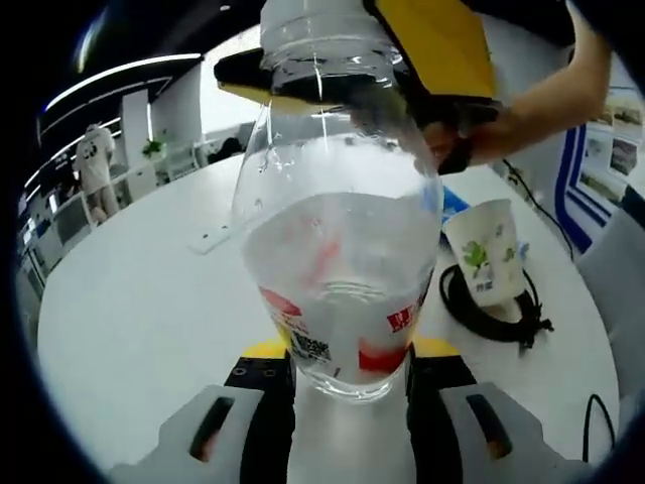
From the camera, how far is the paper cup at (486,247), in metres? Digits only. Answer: 0.146
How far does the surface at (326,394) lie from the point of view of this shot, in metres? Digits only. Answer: 0.115
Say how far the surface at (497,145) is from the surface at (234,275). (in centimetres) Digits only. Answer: 27.5
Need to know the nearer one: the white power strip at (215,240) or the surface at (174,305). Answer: surface at (174,305)
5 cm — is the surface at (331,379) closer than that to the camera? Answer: no
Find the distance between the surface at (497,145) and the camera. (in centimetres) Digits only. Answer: 12.3
